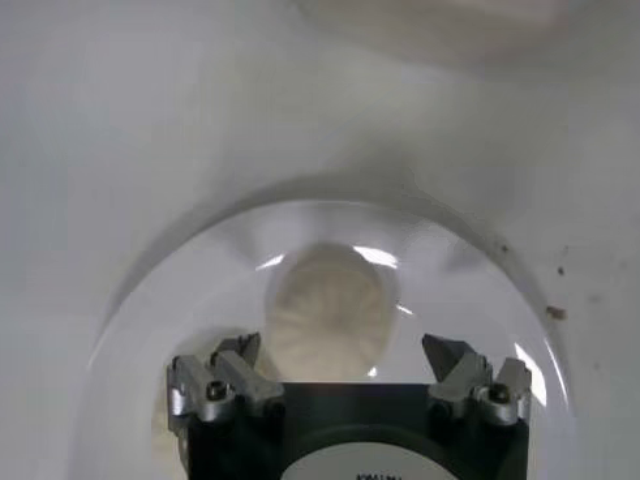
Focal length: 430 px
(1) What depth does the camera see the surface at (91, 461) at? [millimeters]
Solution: 265
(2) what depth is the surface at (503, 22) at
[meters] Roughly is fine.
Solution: 0.31
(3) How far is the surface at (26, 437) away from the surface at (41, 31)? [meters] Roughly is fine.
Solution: 0.27
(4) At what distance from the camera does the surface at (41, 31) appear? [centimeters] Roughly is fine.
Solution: 30
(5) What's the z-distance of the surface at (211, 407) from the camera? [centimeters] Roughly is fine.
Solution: 14
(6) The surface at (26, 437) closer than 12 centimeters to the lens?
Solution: No.
